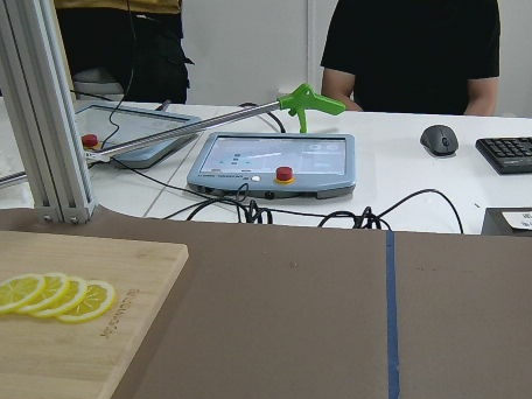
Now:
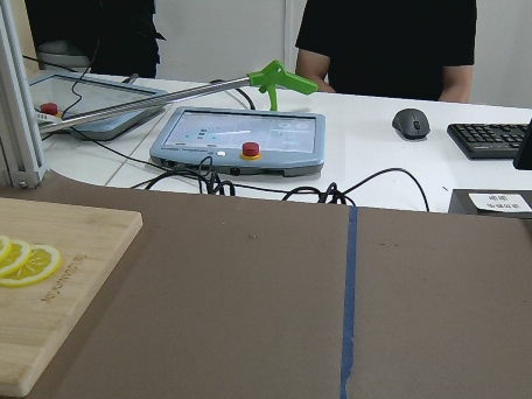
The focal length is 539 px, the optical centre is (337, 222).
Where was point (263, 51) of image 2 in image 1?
[287, 70]
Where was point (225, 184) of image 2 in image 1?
[263, 212]
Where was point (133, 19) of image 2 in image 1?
[163, 46]
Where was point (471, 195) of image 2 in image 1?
[505, 214]
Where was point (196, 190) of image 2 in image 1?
[235, 218]
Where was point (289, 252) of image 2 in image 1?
[330, 280]
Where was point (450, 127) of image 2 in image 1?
[479, 142]
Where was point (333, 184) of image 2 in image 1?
[367, 208]
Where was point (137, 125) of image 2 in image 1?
[172, 152]
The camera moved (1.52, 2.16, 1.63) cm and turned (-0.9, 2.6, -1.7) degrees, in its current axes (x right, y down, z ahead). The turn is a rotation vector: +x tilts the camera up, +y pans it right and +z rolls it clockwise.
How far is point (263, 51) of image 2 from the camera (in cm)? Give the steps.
In image 1: (287, 70)
Lens distortion: small
With the camera's turn undone = (287, 70) rotated by (0.9, -2.6, 1.7) degrees = (267, 58)
Parallax in y = 58 - 51 = 7 px, too small to triangulate
Depth by eye: about 245.9 cm
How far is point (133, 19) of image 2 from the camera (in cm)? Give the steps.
In image 1: (163, 46)
Lens distortion: small
With the camera's turn undone = (163, 46) rotated by (0.9, -2.6, 1.7) degrees = (140, 28)
Parallax in y = 28 - 19 = 9 px, too small to triangulate
Depth by eye: about 144.2 cm
